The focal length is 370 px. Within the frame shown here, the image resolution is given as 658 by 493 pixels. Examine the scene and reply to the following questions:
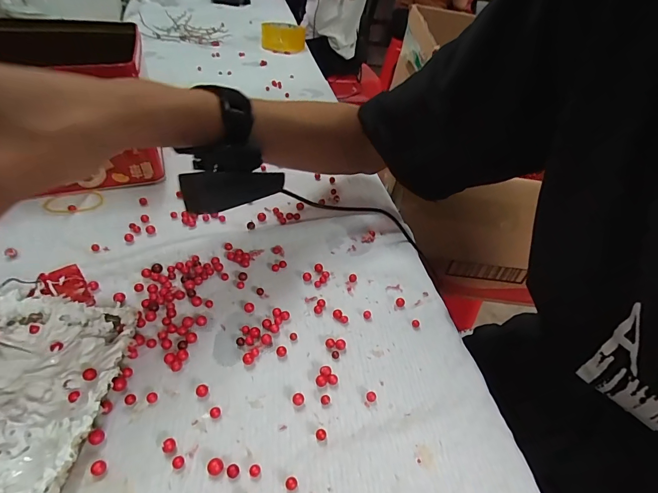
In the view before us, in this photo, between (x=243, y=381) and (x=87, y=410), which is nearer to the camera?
(x=87, y=410)

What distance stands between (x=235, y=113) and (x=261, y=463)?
22.1 cm

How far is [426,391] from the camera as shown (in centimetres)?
25.6

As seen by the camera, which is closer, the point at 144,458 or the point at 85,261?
the point at 144,458

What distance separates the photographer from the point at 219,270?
32.1 cm

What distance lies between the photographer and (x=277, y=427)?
0.23 metres

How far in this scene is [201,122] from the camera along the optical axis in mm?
224

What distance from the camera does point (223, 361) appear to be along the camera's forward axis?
26.2 centimetres

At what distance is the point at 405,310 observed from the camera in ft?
1.01

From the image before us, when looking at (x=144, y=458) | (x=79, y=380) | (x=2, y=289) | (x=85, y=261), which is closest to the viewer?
(x=144, y=458)

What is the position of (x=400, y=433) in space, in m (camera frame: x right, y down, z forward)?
(0.044, 0.117, 0.229)

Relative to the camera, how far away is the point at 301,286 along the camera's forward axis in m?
0.32

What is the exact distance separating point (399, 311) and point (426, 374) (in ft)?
0.19

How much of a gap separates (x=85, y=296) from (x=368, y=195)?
0.29 meters

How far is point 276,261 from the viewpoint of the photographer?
1.111 ft

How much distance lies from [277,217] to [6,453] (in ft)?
0.86

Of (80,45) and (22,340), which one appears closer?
(22,340)

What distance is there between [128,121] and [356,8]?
5.259ft

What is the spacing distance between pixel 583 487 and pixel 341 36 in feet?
5.44

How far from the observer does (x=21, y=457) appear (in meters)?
0.20

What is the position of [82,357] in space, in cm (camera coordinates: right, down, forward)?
(-16.2, 7.3, 24.1)

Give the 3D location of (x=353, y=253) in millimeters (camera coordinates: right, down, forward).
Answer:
(24, 7, 358)

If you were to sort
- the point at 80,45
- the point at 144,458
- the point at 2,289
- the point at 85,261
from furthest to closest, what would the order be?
the point at 80,45 > the point at 85,261 > the point at 2,289 > the point at 144,458
